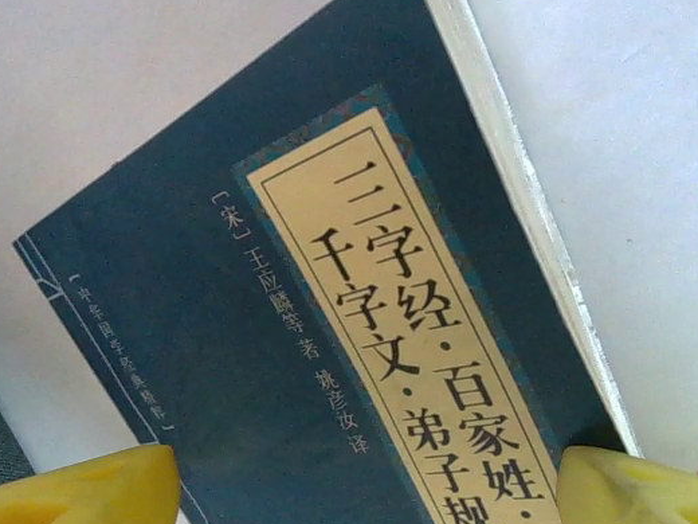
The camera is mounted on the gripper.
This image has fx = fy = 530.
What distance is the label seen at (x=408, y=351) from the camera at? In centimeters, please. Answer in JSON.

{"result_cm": 9.9}

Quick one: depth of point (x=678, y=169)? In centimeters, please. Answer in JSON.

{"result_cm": 7.4}

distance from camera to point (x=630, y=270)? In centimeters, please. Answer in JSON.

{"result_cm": 8.2}

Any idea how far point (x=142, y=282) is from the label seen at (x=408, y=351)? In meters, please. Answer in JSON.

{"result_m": 0.067}

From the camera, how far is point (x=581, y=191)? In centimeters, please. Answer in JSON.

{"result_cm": 8.1}

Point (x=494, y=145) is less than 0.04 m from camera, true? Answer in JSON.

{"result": false}

